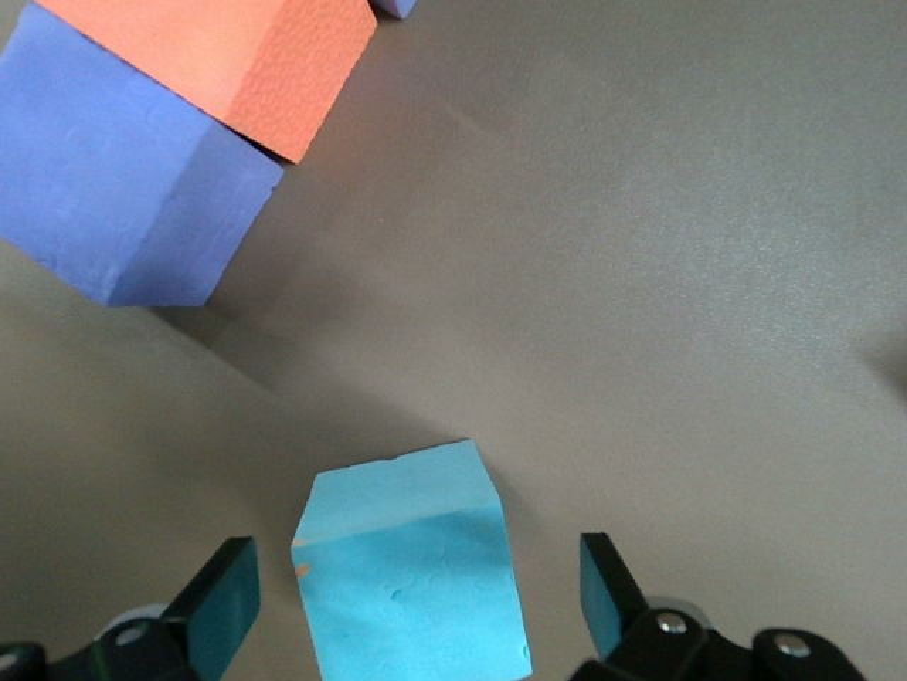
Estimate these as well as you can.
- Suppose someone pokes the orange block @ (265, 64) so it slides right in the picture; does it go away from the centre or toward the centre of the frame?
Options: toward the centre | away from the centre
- toward the centre
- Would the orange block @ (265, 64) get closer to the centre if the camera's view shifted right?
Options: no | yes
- no
